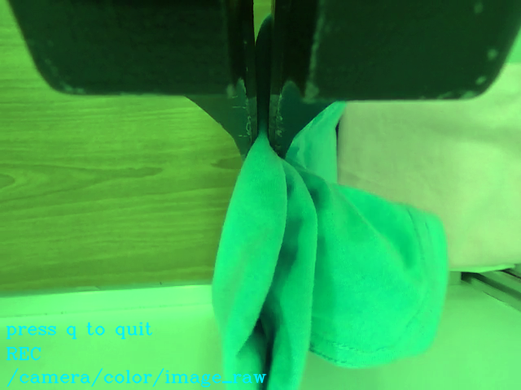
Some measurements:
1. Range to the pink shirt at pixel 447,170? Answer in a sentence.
It's roughly 11.6 in from the lens.
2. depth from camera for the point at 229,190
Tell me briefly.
Roughly 12.8 in.
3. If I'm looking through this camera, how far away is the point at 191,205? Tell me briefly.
12.6 in.
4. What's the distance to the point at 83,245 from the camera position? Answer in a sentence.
Its depth is about 12.2 in.
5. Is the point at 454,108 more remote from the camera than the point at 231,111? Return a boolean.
true
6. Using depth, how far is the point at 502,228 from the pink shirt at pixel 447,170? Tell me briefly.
Roughly 3.3 in.
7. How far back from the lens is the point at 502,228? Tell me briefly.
12.1 in.
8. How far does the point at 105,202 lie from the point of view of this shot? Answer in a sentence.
The depth is 12.1 in.
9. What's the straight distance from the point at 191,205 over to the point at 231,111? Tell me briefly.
Looks like 9.6 in.
